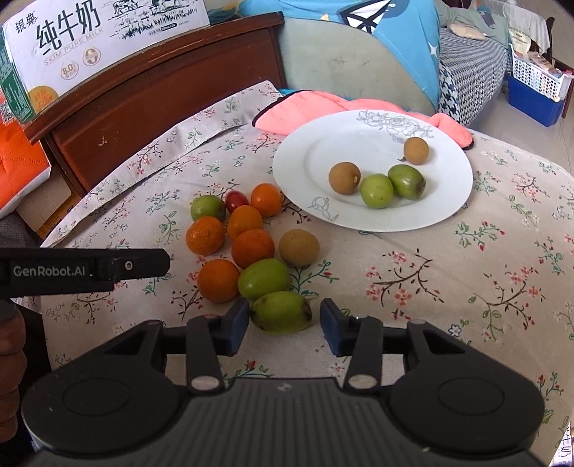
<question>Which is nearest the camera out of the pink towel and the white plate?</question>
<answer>the white plate</answer>
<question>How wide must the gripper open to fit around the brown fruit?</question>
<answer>about 0.030 metres</answer>
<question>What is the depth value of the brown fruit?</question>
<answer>about 0.185 metres</answer>
